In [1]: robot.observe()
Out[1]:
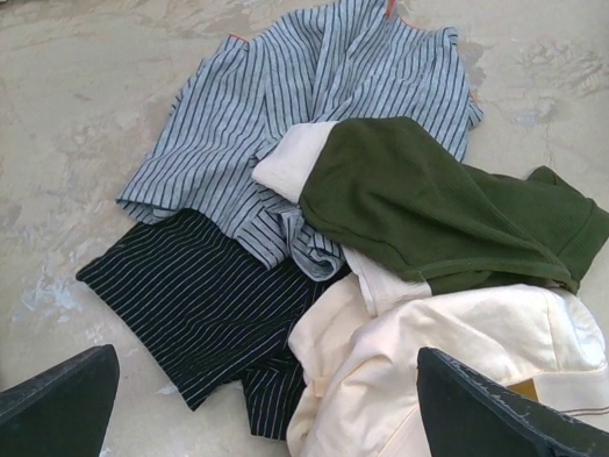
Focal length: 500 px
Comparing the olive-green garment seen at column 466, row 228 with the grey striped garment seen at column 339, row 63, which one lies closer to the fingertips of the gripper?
olive-green garment
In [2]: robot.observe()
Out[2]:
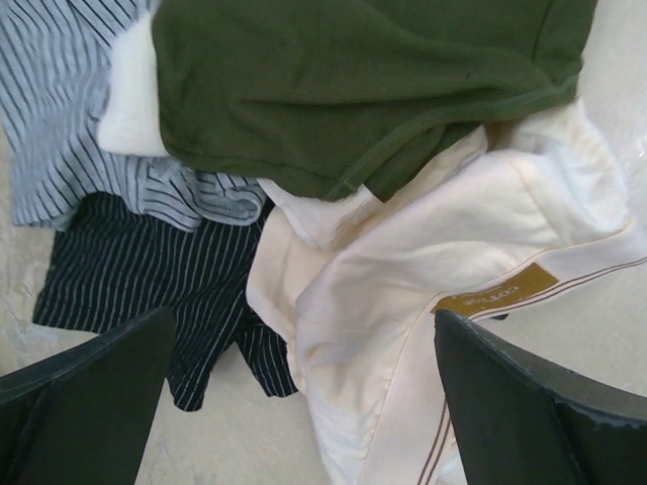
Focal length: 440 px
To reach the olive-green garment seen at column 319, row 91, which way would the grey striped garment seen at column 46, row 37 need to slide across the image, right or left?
right
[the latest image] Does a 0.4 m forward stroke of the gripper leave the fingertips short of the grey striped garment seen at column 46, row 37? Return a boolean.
false
